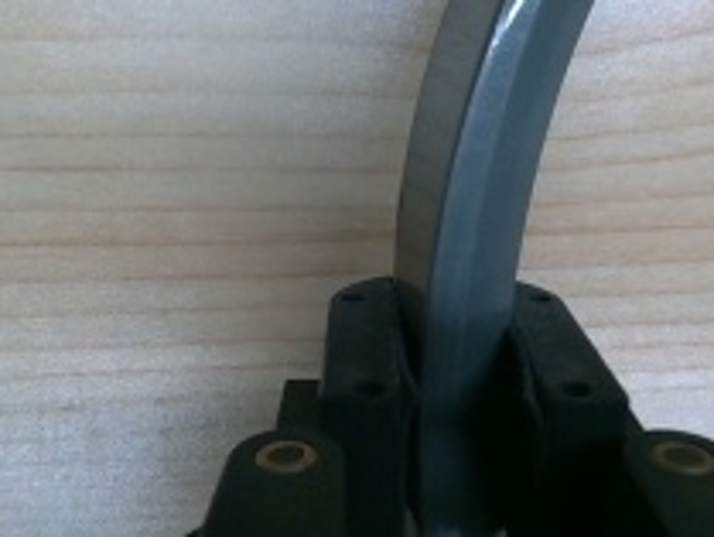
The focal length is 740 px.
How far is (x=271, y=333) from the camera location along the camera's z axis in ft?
0.397

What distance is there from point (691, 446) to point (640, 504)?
0.011m

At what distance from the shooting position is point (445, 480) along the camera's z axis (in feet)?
0.285

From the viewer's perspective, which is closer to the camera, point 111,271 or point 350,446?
point 350,446

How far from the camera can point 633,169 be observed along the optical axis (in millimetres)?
128

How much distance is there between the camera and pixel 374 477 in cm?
7.7

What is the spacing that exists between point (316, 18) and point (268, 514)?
8.1cm

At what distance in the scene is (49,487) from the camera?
117mm

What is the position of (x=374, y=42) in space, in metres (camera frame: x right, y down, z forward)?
(0.003, -0.036, 0.120)

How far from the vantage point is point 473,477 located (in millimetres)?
87

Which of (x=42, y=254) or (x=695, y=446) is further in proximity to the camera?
(x=42, y=254)

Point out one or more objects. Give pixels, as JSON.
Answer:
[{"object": "ring", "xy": [479, 213]}]

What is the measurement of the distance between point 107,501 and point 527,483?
7.3 cm

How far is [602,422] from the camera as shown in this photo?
2.94 inches

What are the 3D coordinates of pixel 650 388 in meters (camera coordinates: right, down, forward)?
(0.053, 0.022, 0.131)

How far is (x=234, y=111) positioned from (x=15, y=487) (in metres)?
0.069

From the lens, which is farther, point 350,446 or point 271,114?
point 271,114

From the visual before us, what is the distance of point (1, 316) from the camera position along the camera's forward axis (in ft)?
0.376
